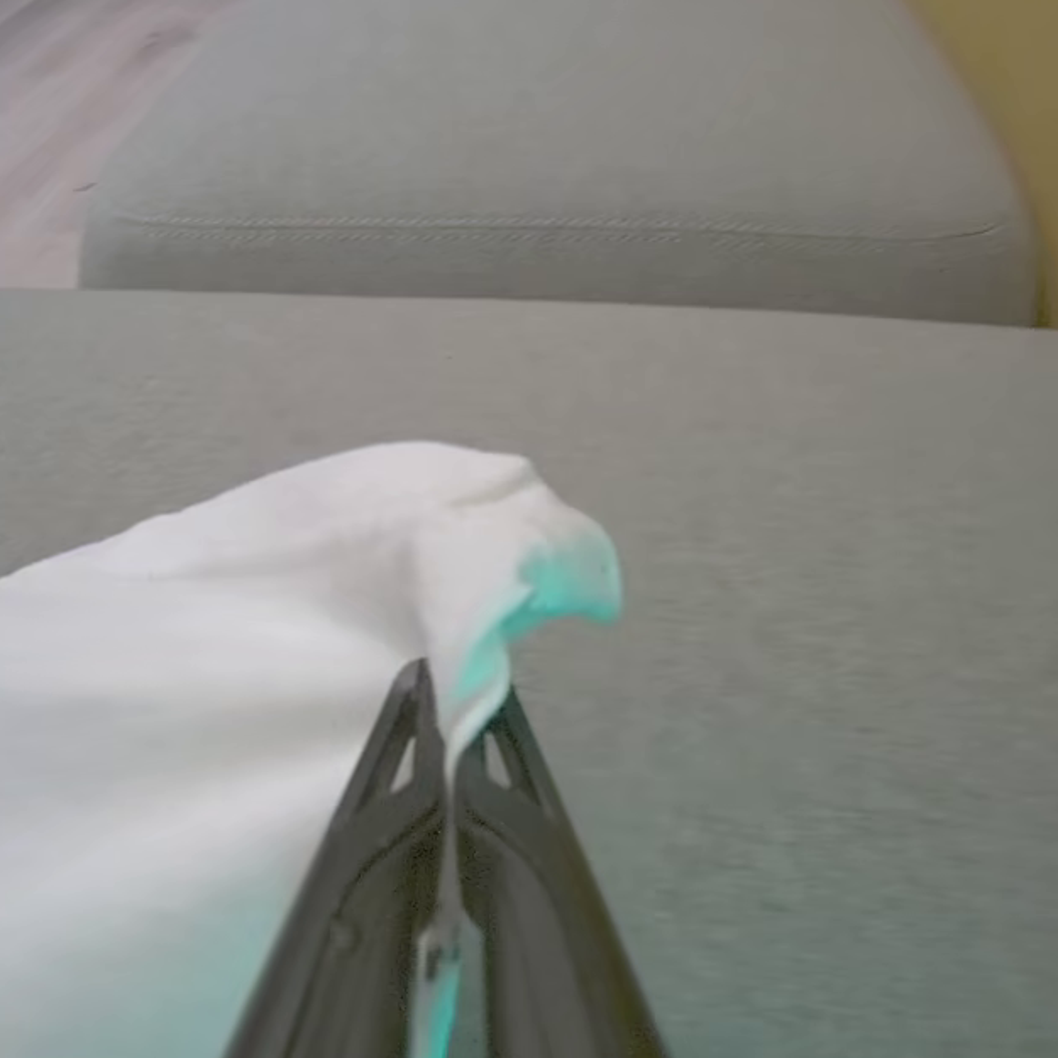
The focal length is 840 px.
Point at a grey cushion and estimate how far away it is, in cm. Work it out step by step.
Pixel: (510, 119)
Opposite edges: (163, 101), (988, 133)
Size in pixels = sqrt((988 - 163)^2 + (133 - 101)^2) = 826 px
True size: about 49.7 cm
Depth = focal length * true size / size in pixels = 840 * 49.7 / 826 = 50.5 cm
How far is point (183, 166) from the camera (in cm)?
48.2
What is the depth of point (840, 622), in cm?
20.6
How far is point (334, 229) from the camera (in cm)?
45.7
